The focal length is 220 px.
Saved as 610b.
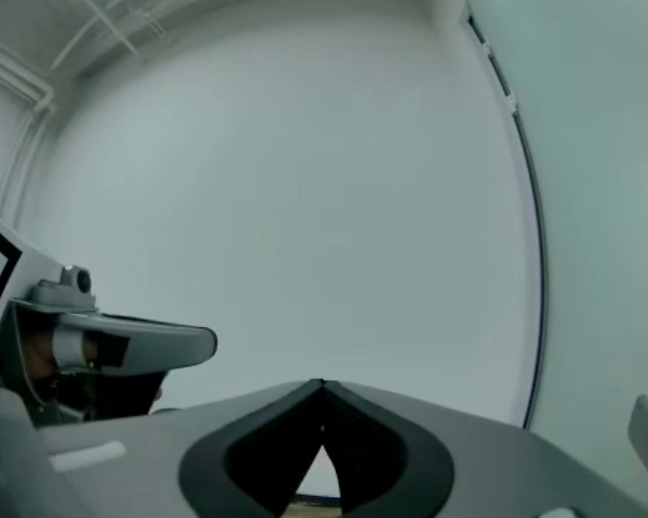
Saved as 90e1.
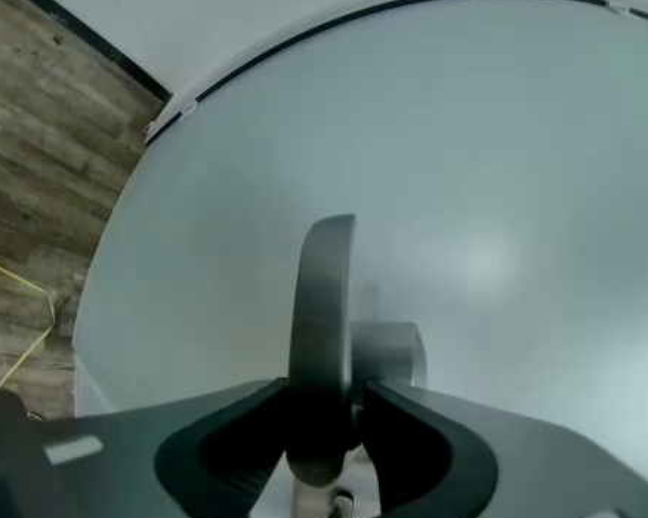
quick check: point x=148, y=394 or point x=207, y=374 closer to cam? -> point x=207, y=374
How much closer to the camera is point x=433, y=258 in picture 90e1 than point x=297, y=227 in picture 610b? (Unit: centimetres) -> 56.9
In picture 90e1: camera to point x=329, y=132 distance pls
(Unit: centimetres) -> 28.8
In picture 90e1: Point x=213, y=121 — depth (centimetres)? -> 49.1
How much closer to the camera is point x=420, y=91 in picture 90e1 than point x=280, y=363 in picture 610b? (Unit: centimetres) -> 44.9
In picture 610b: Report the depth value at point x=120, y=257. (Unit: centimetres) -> 83.6
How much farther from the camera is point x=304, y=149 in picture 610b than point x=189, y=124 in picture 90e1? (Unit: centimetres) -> 20.1
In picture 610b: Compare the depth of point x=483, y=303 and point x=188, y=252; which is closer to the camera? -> point x=483, y=303
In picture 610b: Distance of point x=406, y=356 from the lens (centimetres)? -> 63.8
